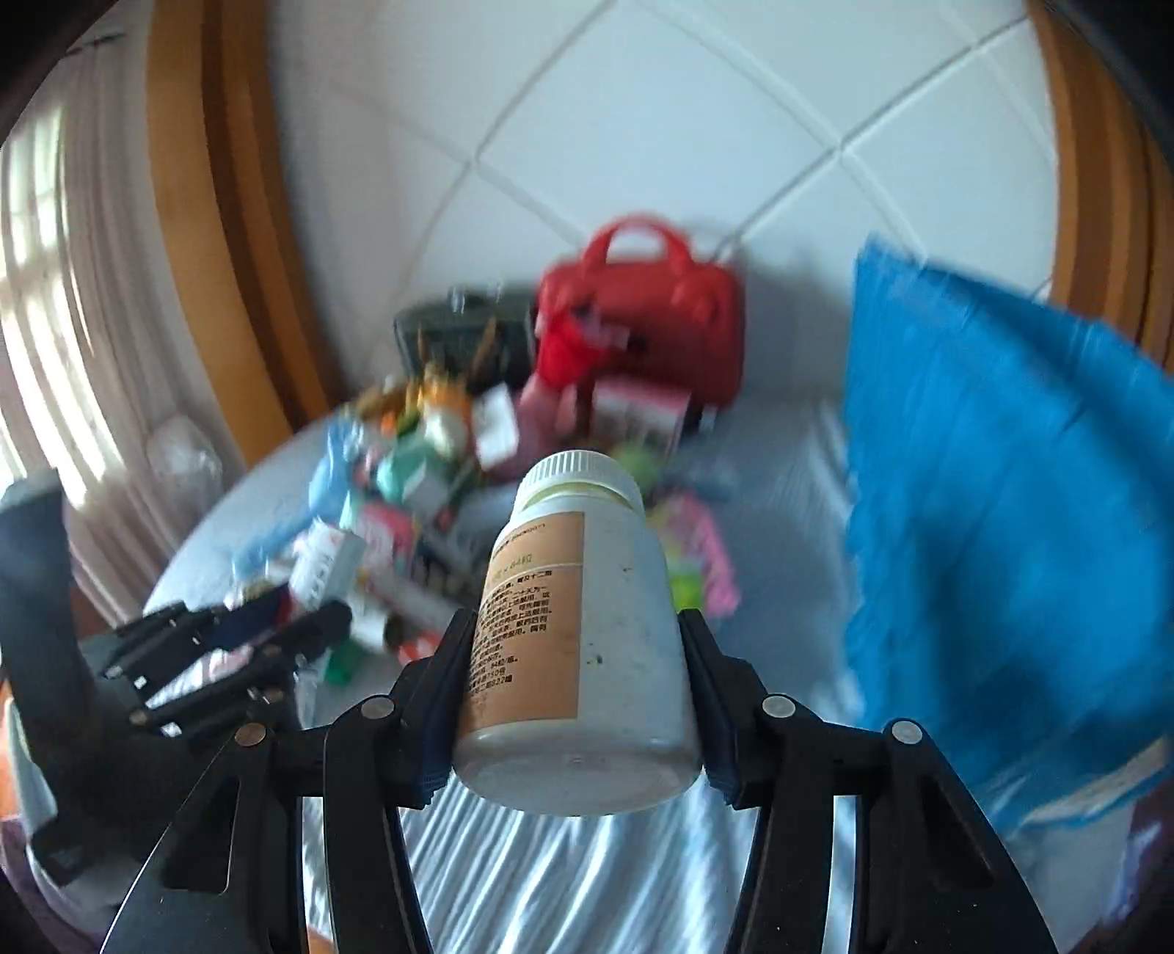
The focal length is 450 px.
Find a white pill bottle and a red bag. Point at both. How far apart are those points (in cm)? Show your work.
White pill bottle: at (577, 713), depth ≈ 7.1 cm
Red bag: at (679, 306), depth ≈ 54.6 cm
Offset across the image ≈ 31.7 cm
Depth offset = 54.6 − 7.1 = 47.5 cm
Total distance = √(offset across the image² + depth offset²) = √(31.7² + 47.5²) = 57.1 cm
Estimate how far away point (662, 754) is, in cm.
7.1
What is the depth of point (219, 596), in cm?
46.8
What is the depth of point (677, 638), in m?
0.10
